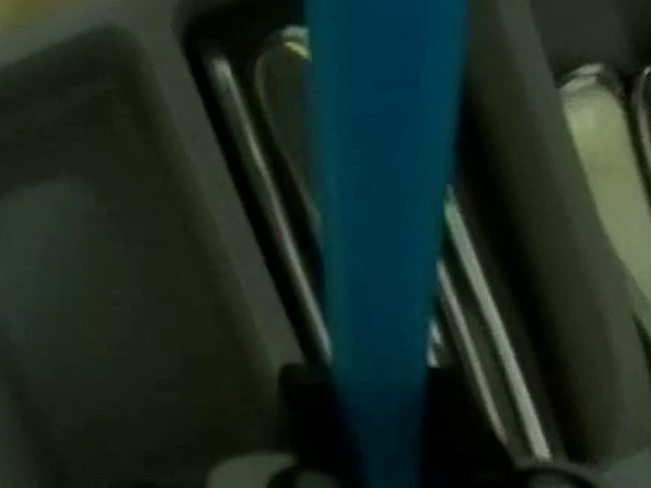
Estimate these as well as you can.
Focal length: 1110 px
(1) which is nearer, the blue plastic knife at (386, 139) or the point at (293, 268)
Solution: the blue plastic knife at (386, 139)
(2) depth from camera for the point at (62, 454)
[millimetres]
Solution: 251 mm
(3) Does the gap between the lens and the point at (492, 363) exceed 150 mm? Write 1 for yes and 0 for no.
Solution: 1
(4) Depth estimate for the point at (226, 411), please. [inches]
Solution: 10.1 in
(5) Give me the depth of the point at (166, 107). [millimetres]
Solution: 208 mm
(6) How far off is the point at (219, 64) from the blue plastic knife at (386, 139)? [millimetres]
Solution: 90 mm
